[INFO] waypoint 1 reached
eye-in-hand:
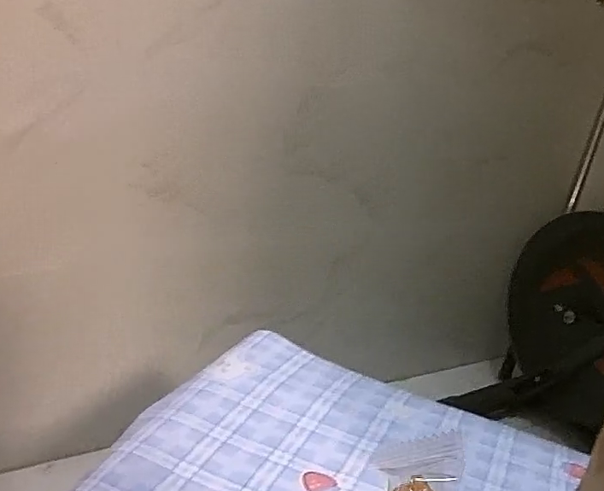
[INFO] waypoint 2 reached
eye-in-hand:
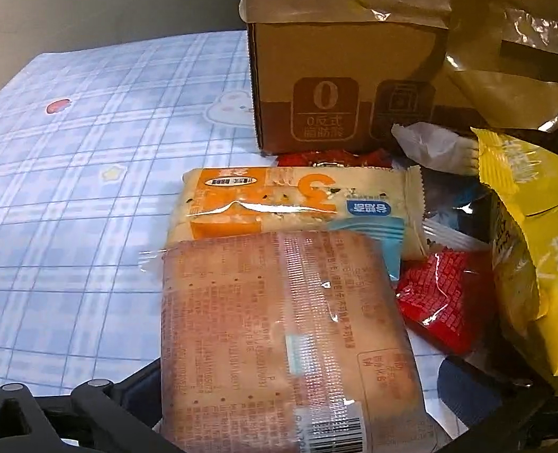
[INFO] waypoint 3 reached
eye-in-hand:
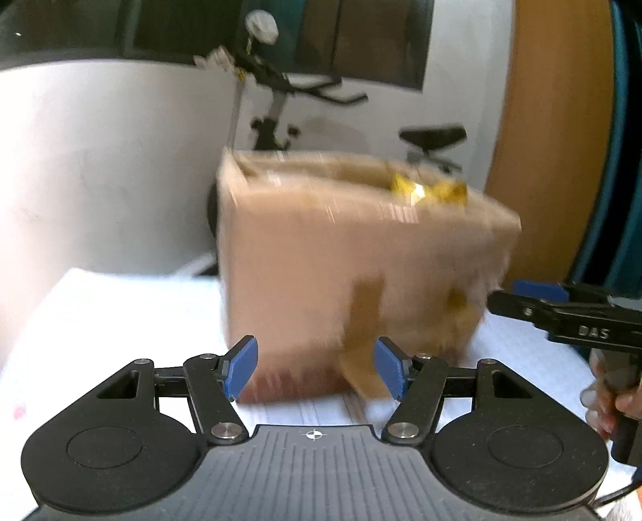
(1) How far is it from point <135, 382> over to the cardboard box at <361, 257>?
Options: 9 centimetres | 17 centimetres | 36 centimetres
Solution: 17 centimetres
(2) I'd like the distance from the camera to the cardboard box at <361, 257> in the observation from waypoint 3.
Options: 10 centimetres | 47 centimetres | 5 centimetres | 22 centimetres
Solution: 22 centimetres
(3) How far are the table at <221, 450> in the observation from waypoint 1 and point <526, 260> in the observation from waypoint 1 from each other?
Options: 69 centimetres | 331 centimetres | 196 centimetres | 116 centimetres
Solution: 116 centimetres
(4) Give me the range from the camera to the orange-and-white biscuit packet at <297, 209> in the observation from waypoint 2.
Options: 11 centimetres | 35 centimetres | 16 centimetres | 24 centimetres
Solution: 16 centimetres
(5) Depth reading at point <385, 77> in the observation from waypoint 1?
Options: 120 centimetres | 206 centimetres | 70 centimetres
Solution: 120 centimetres
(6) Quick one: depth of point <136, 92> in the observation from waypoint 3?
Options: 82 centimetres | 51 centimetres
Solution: 82 centimetres
